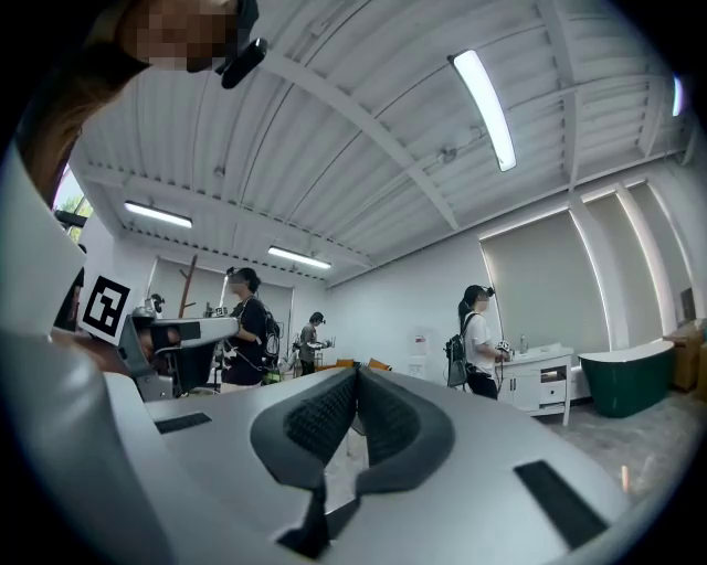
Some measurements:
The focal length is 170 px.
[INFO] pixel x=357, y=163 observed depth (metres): 1.78
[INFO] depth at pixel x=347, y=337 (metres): 4.40
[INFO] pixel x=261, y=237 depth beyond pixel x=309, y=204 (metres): 0.73
